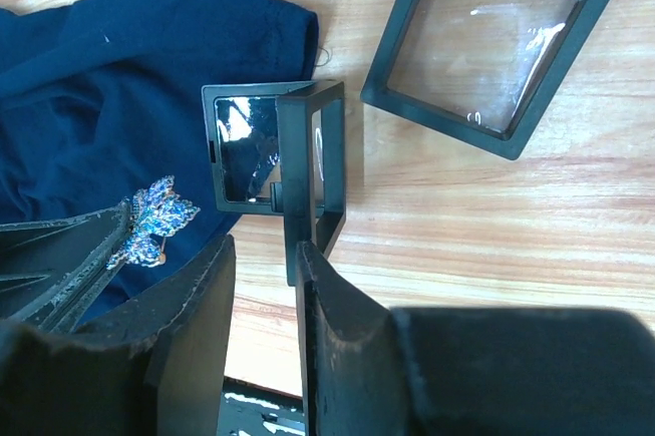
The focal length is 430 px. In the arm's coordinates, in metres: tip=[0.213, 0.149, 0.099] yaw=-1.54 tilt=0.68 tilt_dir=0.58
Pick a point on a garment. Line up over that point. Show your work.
Garment: at (32, 110)
Spot straight below the gripper: (325, 188)
Gap right in the picture ≈ -0.214 m
Gap up in the picture ≈ 0.029 m
Picture right, in the arm's axes = (cos(yaw), sin(yaw)) = (cos(-1.54), sin(-1.54)) = (0.031, -1.000)
Picture up, in the arm's axes = (-sin(yaw), cos(yaw)) = (1.000, 0.031)
Move = gap right * picture right + gap up * picture up = -0.214 * (0.031, -1.000) + 0.029 * (1.000, 0.031) = (0.022, 0.215) m
Target = tip + move = (0.213, 0.149) + (0.022, 0.215) = (0.235, 0.364) m
Length of the move = sqrt(0.022^2 + 0.215^2) = 0.216 m
Already lined up (within 0.02 m)? 0.216 >= 0.02, so no
